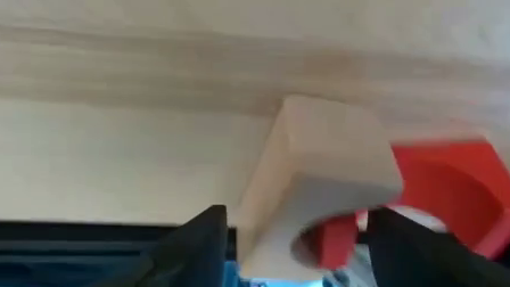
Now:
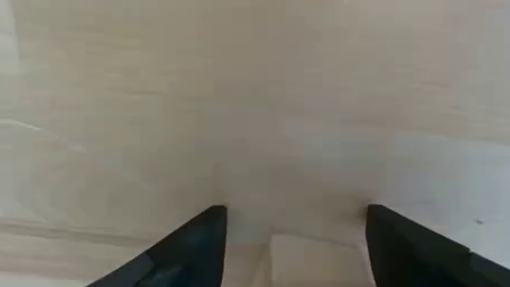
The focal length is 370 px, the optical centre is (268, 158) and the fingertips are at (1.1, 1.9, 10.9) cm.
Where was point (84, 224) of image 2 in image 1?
[32, 17]
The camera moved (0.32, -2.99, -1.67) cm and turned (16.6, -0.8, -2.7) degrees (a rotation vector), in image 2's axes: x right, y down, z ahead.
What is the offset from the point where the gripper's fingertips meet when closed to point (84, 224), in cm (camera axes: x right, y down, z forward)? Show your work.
Same point in image 1: (32, 17)
Lens distortion: small
With the camera's turn undone = (32, 17) rotated by (-16.6, 0.8, 2.7) degrees = (58, 121)
Disparity in y = 121 - 224 = -103 px
Pixels from centre = 121 - 158 = -37 px
Depth = (focal length * move down - pixels from centre * move ahead) / disparity = (370 * (-2.99) - (-37) * (-1.67)) / (-103) = (-1106.3 - 61.79) / (-103) = -1168.09 / (-103) = 11.3 cm
Right of the camera = (x - centre x) * depth / focal length = (84 - 268) * 11.3 / 370 = -5.6 cm
Down from the camera = (y - centre y) * depth / focal length = (224 - 158) * 11.3 / 370 = 2.0 cm
From the fingertips = (right, down, depth) - fingertips = (-5.6, 2.0, 11.3) - (1.1, 1.9, 10.9) = (-6.7, 0.1, 0.4) cm
Would closing now pinch that exact spot? no
